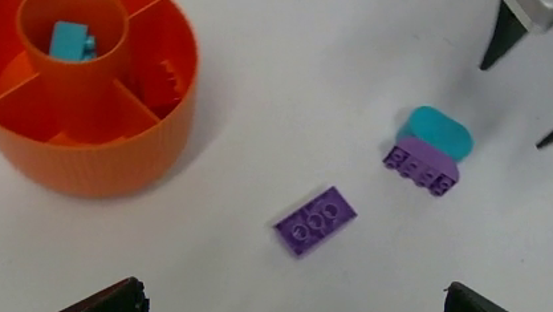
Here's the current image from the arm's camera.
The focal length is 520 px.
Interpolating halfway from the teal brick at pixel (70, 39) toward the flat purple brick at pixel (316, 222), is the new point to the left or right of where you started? right
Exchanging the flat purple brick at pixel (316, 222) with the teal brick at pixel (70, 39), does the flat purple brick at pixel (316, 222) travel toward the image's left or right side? left
